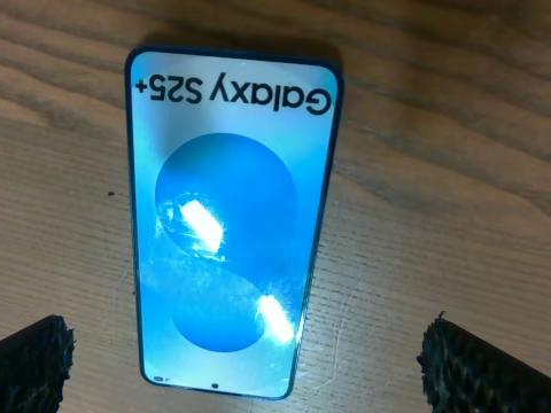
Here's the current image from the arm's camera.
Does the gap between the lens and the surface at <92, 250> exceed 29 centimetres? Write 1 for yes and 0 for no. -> 0
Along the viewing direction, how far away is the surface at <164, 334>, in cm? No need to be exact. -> I'd estimate 17 centimetres.
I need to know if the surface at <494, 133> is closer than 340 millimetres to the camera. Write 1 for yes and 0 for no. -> 1
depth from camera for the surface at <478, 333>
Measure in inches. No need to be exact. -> Roughly 7 inches.
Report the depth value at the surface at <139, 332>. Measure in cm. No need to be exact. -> About 17 centimetres from the camera.
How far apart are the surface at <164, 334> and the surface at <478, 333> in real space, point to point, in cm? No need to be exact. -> Somewhere around 14 centimetres.
